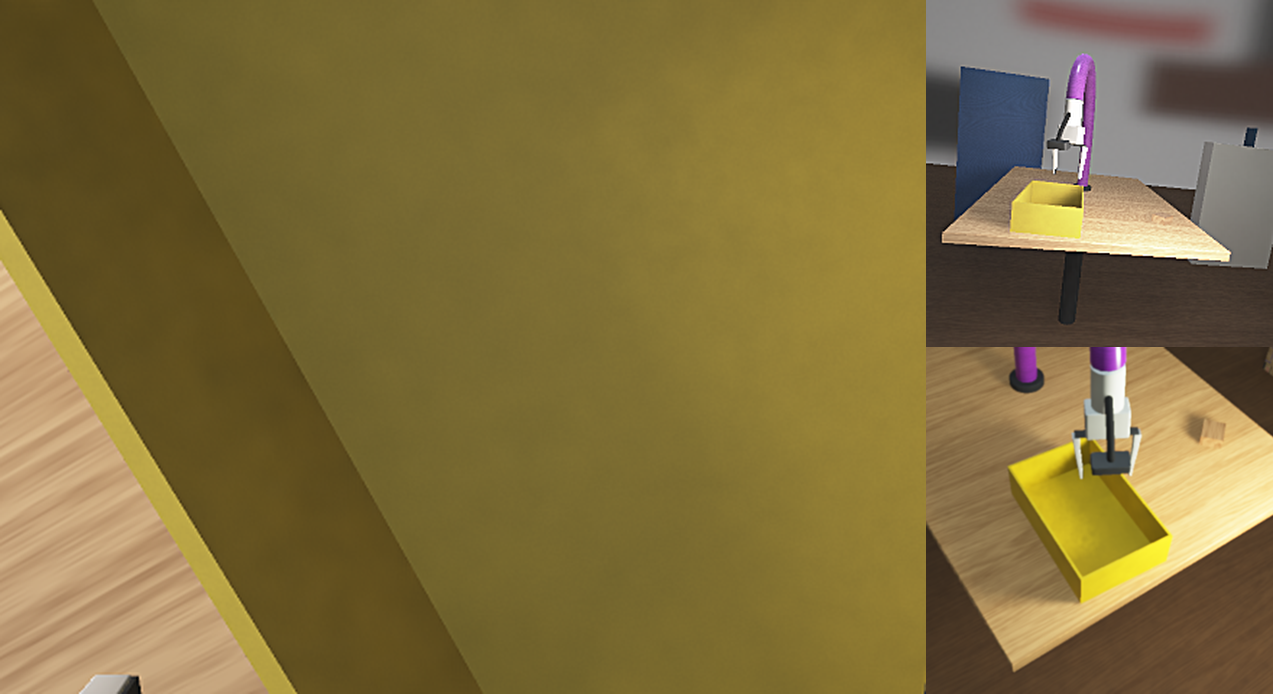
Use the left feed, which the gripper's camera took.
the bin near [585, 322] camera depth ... 234 millimeters
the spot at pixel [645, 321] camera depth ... 232 millimeters
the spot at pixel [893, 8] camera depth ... 209 millimeters
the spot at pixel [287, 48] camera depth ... 225 millimeters
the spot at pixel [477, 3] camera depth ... 218 millimeters
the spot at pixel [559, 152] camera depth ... 224 millimeters
